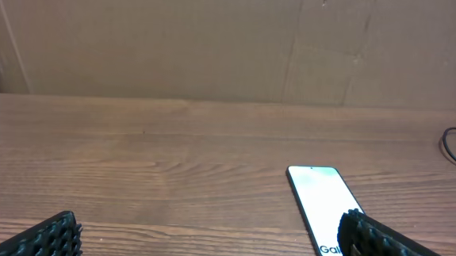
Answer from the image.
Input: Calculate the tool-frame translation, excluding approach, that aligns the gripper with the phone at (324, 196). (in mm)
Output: You'd move 157 mm right and 147 mm down.
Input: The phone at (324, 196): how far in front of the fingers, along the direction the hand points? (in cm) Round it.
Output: 19 cm from the fingertips.
